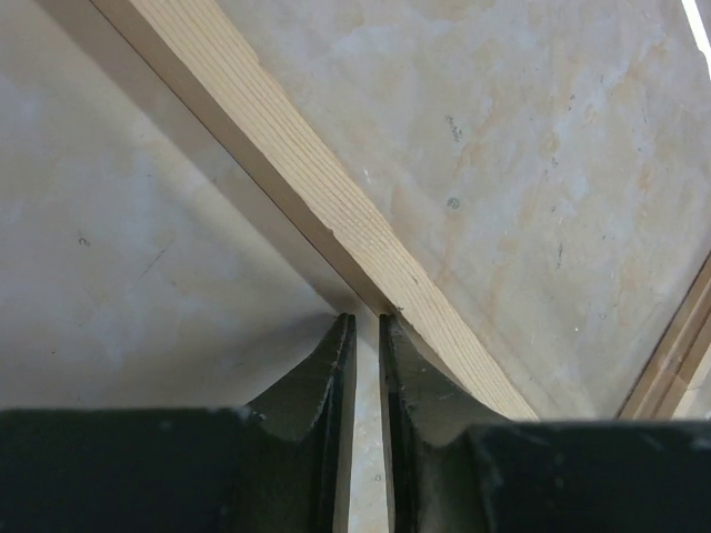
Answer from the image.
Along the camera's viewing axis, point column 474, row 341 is 6.6 inches out.
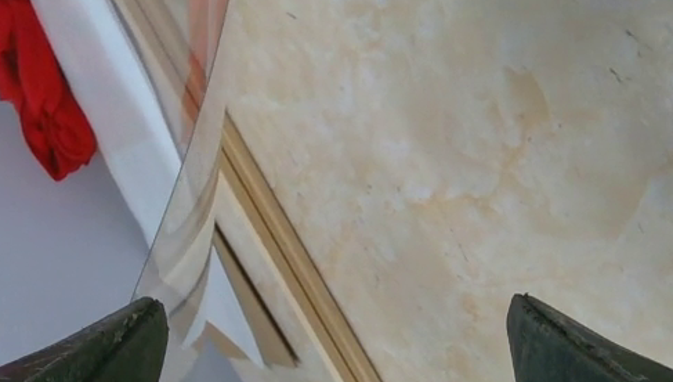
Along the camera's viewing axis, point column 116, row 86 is 21.7 inches out.
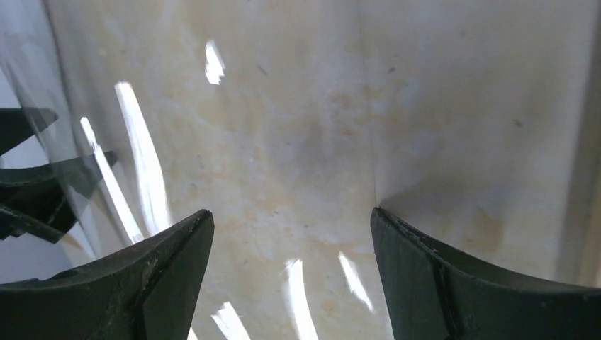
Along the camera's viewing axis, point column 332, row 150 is 6.0 inches out.
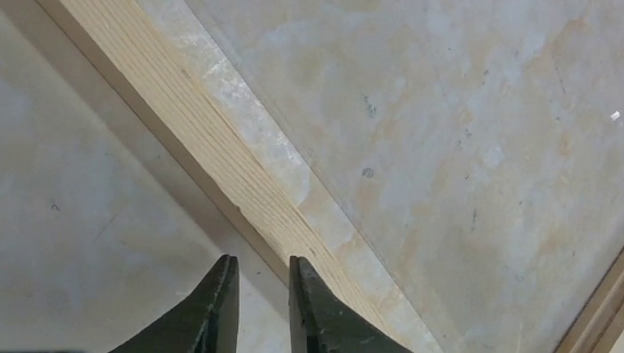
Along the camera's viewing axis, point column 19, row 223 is 5.2 inches out.
